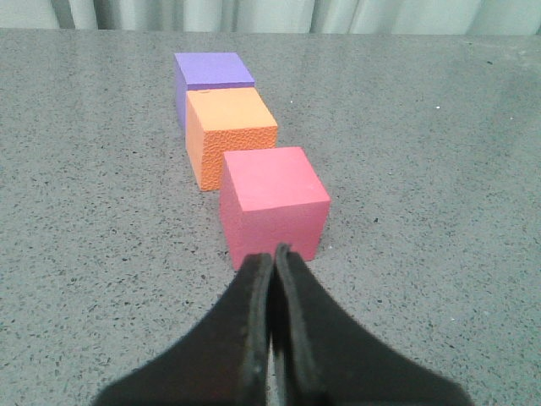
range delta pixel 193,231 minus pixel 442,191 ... -3 inches
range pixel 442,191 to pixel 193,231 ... 9 inches
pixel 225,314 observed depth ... 3 inches
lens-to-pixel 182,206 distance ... 13 inches
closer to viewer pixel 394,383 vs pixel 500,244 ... pixel 394,383
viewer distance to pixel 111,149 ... 14 inches
